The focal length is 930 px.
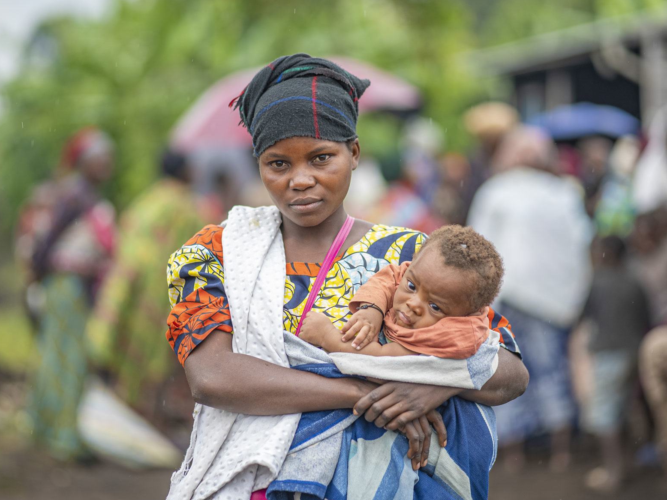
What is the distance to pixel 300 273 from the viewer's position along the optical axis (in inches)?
83.0

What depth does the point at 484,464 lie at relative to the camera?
2.05 meters

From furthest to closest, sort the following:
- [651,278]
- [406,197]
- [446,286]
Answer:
[406,197] > [651,278] > [446,286]

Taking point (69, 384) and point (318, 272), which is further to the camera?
point (69, 384)

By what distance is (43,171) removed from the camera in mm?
14931

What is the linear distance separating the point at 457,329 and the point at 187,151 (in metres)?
7.35

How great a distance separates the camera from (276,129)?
1997 mm

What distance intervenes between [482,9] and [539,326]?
1806 inches

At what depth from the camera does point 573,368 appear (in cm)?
734

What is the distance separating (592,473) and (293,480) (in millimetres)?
4903

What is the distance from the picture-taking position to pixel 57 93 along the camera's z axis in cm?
1403

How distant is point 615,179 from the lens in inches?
299

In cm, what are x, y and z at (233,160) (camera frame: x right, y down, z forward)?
(-147, -131, 1364)

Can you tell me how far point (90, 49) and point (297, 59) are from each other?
12.5 m

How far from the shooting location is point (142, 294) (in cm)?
690

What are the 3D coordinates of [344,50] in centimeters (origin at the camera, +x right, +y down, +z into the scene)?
(18, -313, 1460)

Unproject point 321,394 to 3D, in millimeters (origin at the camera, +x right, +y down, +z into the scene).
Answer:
(-25, 301, 1949)

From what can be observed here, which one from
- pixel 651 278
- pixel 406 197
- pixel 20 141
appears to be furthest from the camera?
pixel 20 141

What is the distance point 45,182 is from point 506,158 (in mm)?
8385

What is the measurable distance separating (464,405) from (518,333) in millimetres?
4805

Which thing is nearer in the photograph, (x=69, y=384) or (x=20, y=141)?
(x=69, y=384)

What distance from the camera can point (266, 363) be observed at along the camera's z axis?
77.8 inches
